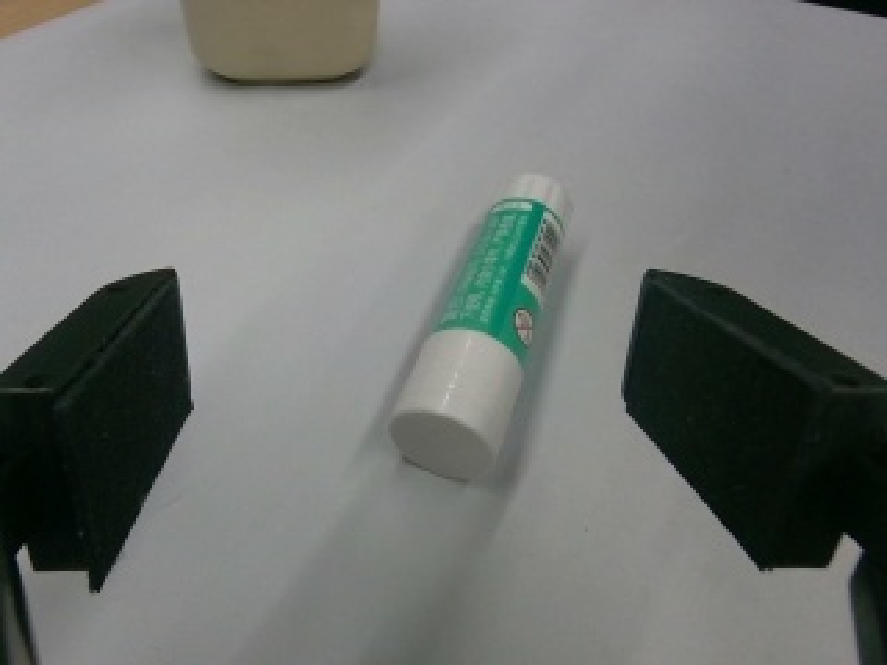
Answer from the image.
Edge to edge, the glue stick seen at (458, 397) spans 2.3 cm.
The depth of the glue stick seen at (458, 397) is 13.2 cm.
